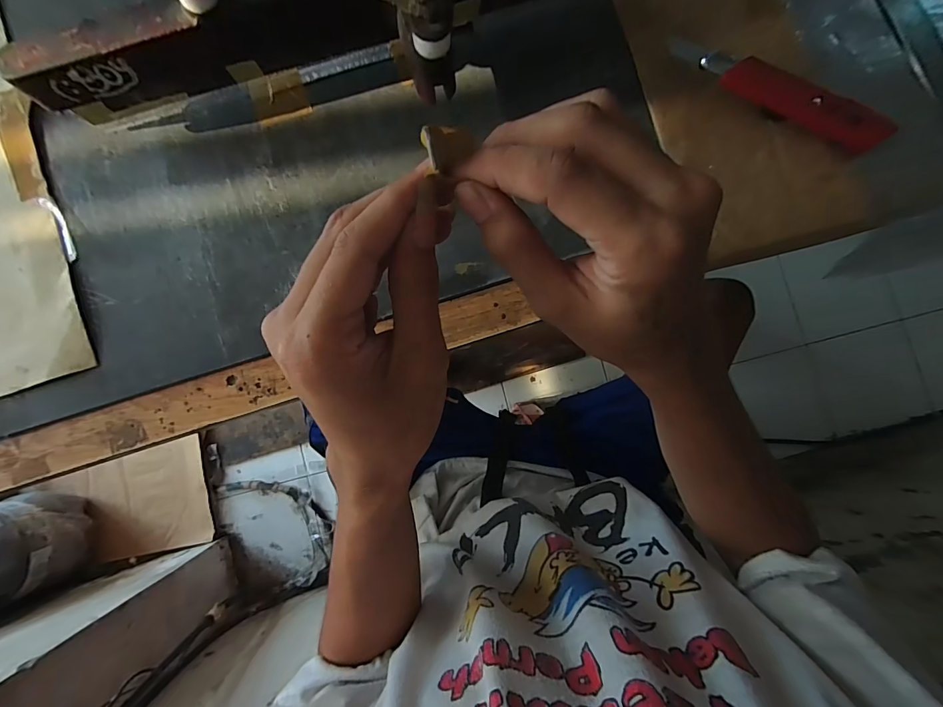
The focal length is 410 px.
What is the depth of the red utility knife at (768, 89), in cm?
30.3
